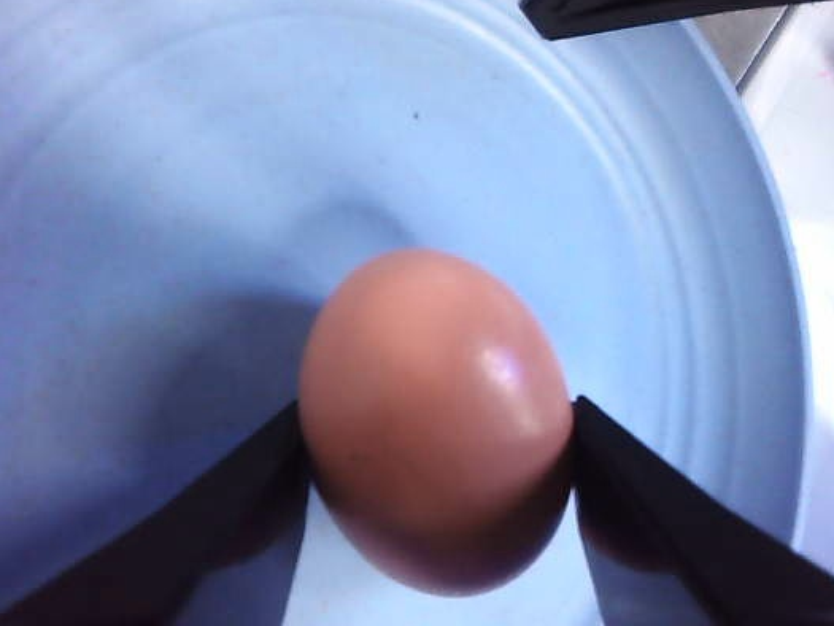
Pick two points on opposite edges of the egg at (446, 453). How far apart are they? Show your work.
Physical span ≈ 7.3 cm
Edge pixels: (391, 253), (484, 590)
Span in the image = √((484 − 391)² + (590 − 253)²) = 350 px
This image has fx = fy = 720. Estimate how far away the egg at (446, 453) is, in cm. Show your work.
Depth = focal length × physical span ÷ span in the image = 720 × 7.3 ÷ 350 = 15.0 cm
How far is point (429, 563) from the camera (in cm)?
14.1
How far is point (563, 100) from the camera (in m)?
0.17
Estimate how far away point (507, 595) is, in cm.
15.7
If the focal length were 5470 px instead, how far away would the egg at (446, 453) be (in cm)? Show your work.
Depth = focal length × physical span ÷ span in the image = 5470 × 7.3 ÷ 350 = 114.1 cm
